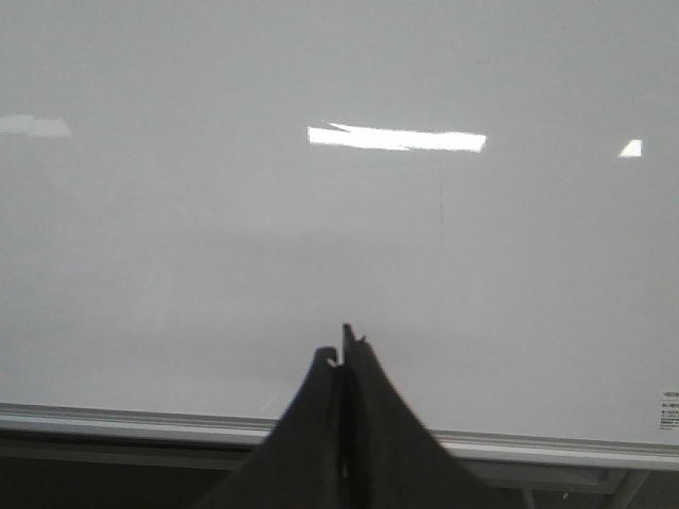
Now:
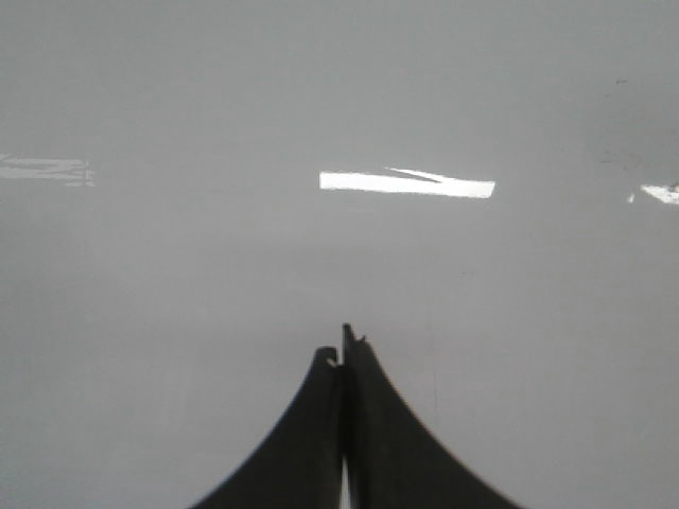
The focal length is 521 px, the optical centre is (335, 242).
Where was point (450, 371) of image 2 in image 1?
[458, 181]
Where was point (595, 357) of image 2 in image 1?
[627, 162]
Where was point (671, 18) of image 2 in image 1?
out of view
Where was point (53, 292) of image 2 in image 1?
out of view
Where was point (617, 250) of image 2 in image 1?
[658, 32]
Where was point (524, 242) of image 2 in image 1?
[550, 21]
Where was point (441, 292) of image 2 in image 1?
[450, 85]
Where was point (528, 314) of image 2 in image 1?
[552, 111]
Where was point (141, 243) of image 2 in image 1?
[90, 30]
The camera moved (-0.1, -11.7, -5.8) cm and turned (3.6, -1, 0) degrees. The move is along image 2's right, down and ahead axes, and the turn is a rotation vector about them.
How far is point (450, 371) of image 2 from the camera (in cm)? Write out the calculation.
Same point in image 1: (458, 181)
Lens distortion: small
Corrected for the turn = (458, 181) rotated by (-3.6, 1, 0) degrees = (467, 214)
Parallax in y = 214 - 371 = -157 px
Pixels from centre = 214 - 242 = -28 px
Depth = (focal length * move down - pixels from centre * move ahead) / parallax = (521 * (-11.7) - (-28) * (-5.8)) / (-157) = (-6095.7 - 162.4) / (-157) = -6258.1 / (-157) = 39.9 cm
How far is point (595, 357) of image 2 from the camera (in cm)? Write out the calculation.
Same point in image 1: (627, 162)
Lens distortion: small
Corrected for the turn = (627, 162) rotated by (-3.6, 1, 0) degrees = (637, 195)
Parallax in y = 195 - 357 = -162 px
Pixels from centre = 195 - 242 = -47 px
Depth = (focal length * move down - pixels from centre * move ahead) / parallax = (521 * (-11.7) - (-47) * (-5.8)) / (-162) = (-6095.7 - 272.6) / (-162) = -6368.3 / (-162) = 39.3 cm
